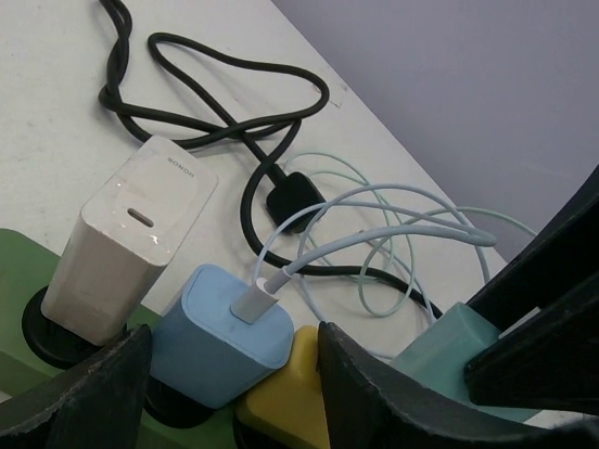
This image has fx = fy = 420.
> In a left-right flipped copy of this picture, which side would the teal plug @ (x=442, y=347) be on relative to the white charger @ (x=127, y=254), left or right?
Left
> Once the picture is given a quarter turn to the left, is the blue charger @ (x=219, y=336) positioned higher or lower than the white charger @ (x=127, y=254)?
Higher
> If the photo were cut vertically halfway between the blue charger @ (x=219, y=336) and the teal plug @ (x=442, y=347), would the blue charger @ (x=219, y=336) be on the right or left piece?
Left
